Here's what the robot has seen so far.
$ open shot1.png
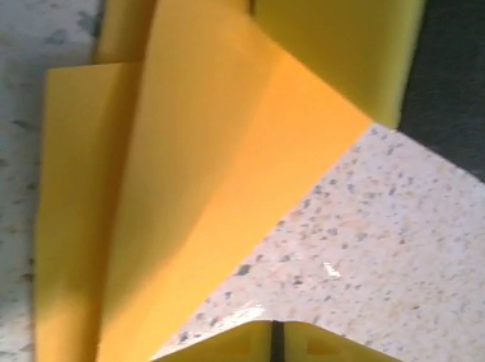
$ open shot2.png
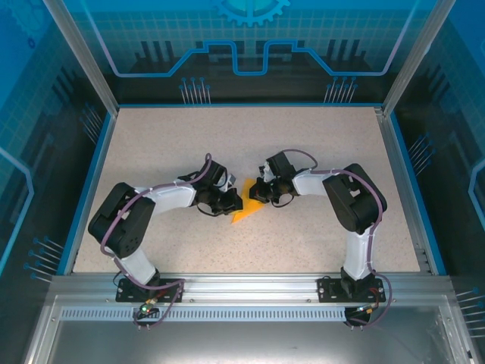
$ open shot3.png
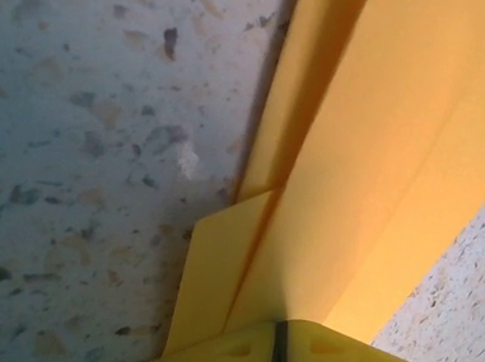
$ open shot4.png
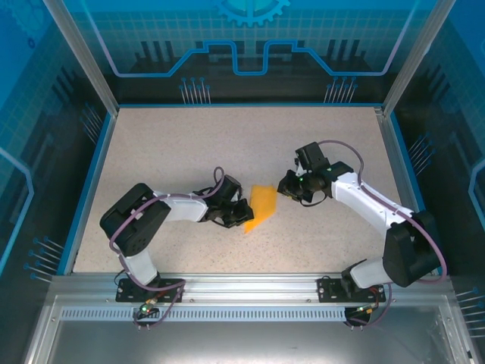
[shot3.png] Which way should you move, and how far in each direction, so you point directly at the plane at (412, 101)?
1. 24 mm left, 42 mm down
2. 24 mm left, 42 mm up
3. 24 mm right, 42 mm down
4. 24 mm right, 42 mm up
4

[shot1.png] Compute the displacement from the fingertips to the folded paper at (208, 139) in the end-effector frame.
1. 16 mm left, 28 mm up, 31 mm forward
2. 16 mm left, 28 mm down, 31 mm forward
1

